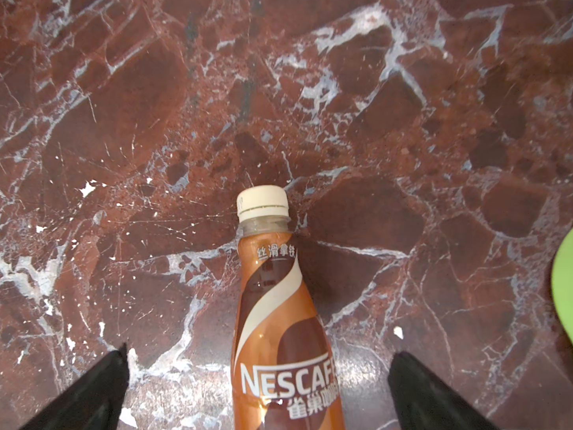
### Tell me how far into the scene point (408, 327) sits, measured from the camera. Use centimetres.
18.3 centimetres

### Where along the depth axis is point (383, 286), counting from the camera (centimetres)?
18.4 centimetres

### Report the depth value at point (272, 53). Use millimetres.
193 millimetres

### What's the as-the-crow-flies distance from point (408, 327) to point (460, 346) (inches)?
1.2 inches

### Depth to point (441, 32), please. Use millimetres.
191 millimetres

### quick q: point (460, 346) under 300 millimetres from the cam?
Yes

